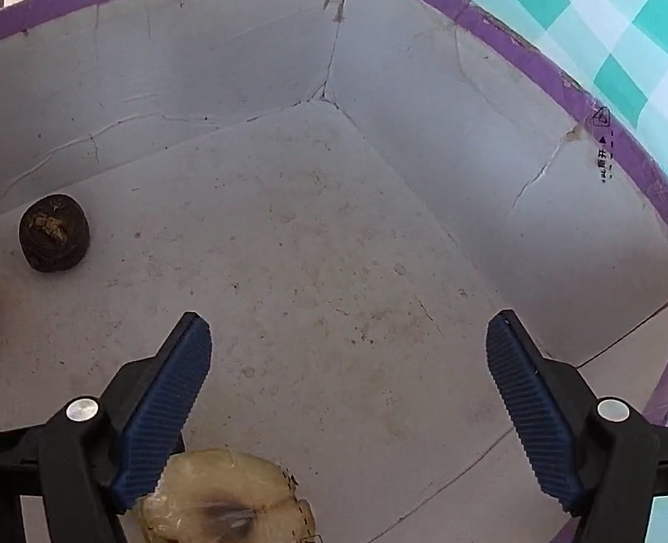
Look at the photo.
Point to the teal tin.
teal tin not found

Can you see a checked cloth? Reply YES or NO.
YES

I want to know how far pixel (59, 362) is from pixel (326, 10). (in inches)
9.4 inches

From where this photo was taken, how far away is pixel (49, 121) (inches)?
7.7 inches

